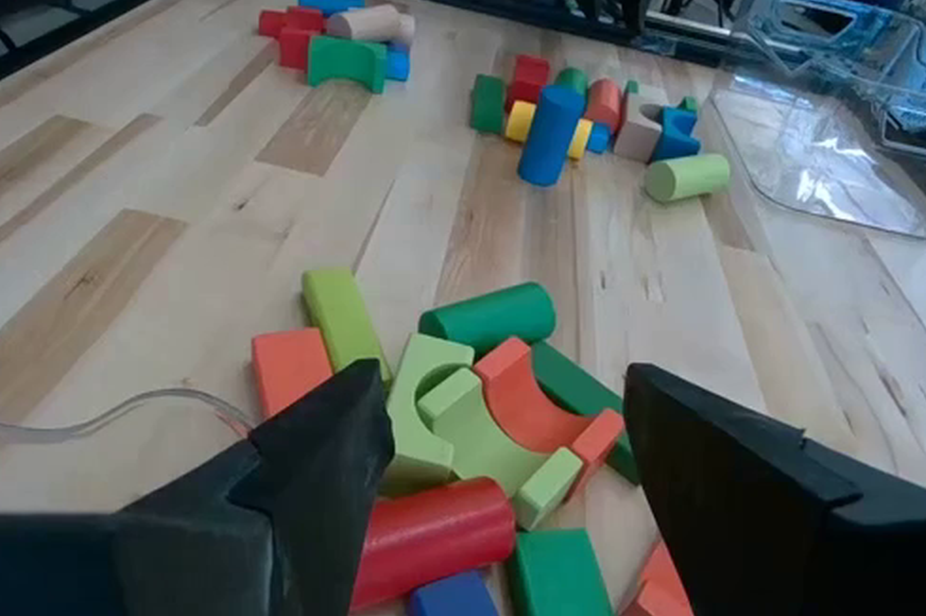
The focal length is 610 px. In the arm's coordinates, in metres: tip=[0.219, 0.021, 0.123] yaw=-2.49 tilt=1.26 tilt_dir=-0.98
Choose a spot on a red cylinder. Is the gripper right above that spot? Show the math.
Red cylinder: at (443, 531)
Going straight down, the gripper lands: below the image
Offset right in the image ≈ 0.006 m
Offset up in the image ≈ 0.031 m
Image right, in the arm's axes = (cos(yaw), sin(yaw)) = (cos(-2.49), sin(-2.49)) = (-0.795, -0.606)
Image up, in the arm's axes = (-sin(yaw), cos(yaw)) = (0.606, -0.795)
Move = offset right · image right + offset up · image up = 0.006 · (-0.795, -0.606) + 0.031 · (0.606, -0.795) = (0.014, -0.028) m
Target = tip + move = (0.219, 0.021) + (0.014, -0.028) = (0.233, -0.007) m
Distance to move = √(0.014² + (-0.028)²) = 0.031 m
Lined up (within 0.02 m)? 0.031 ≥ 0.02, so no
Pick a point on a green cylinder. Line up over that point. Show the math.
Green cylinder: at (505, 314)
Going straight down, the gripper lands: below the image
Offset right in the image ≈ 0.034 m
Offset up in the image ≈ 0.138 m
Image right, in the arm's axes = (cos(yaw), sin(yaw)) = (cos(-2.49), sin(-2.49)) = (-0.795, -0.606)
Image up, in the arm's axes = (-sin(yaw), cos(yaw)) = (0.606, -0.795)
Move = offset right · image right + offset up · image up = 0.034 · (-0.795, -0.606) + 0.138 · (0.606, -0.795) = (0.057, -0.130) m
Target = tip + move = (0.219, 0.021) + (0.057, -0.130) = (0.276, -0.109) m
Distance to move = √(0.057² + (-0.130)²) = 0.142 m
Lined up to begin with (within 0.02 m)? 0.142 ≥ 0.02, so no
